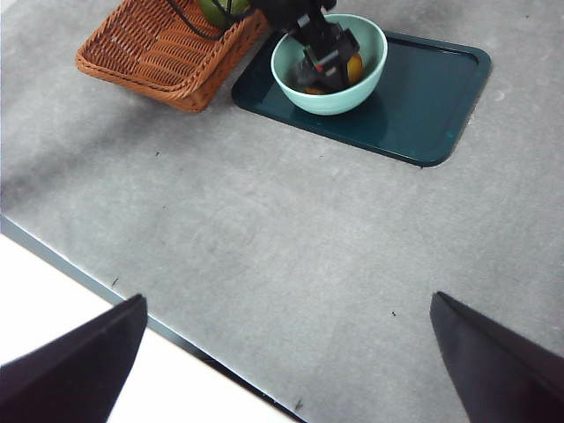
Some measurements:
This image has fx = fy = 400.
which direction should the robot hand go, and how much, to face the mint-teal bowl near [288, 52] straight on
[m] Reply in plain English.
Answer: For the TCP to aim directly at the mint-teal bowl, the required in-plane correction is 0.001 metres left and 0.076 metres up.
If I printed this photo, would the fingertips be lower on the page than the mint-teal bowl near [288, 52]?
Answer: Yes.
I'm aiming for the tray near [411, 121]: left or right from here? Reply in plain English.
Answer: To grasp the tray near [411, 121], the jaws have to slide right.
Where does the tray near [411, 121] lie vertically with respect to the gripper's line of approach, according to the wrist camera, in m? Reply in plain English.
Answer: Viewed through the wrist-mounted camera, the tray near [411, 121] is displaced vertically from the gripper's boresight by 0.008 metres up.
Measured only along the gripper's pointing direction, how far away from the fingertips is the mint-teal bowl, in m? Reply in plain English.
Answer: In the gripper's forward direction, the gap from the tips to the mint-teal bowl measures 0.365 metres.
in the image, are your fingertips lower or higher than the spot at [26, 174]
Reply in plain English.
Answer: In the image, the fingertips appear lower than the spot at [26, 174].
